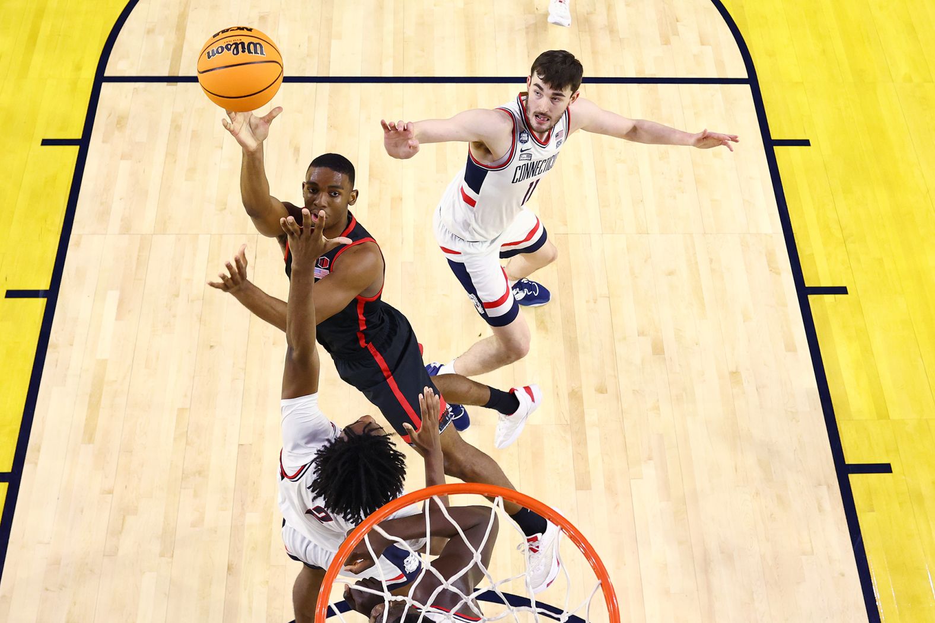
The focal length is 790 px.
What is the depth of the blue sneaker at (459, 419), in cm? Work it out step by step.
Opposite edges: (455, 404), (462, 431)
Real size parallel to the image plane ≈ 15.2 cm
Size in pixels = √((462 − 455)² + (431 − 404)²) = 28 px
Distance = focal length × real size ÷ size in pixels = 790 × 15.2 ÷ 28 = 428.9 cm
